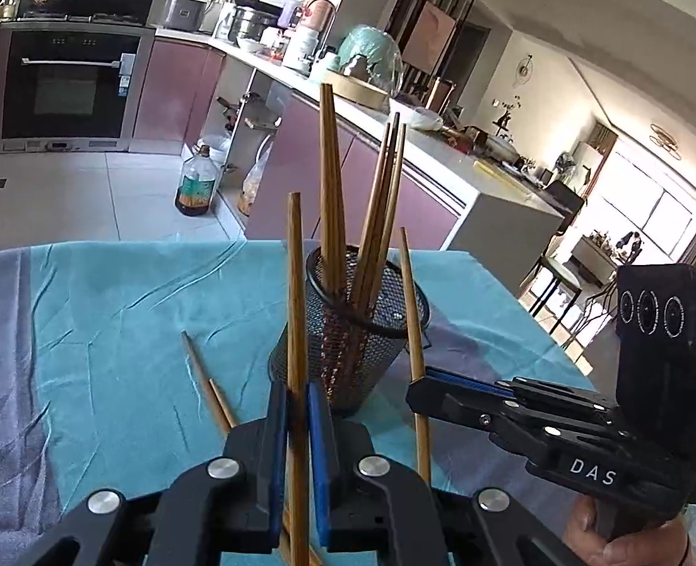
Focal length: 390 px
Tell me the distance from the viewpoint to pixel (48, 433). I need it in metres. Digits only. 0.15
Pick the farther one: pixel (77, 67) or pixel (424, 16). pixel (424, 16)
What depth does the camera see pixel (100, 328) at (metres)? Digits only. 0.22
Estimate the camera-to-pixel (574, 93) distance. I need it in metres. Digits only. 4.48
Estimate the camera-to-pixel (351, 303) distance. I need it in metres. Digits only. 0.25
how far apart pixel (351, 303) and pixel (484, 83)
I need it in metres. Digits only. 4.54
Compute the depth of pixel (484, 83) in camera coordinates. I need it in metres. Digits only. 3.83
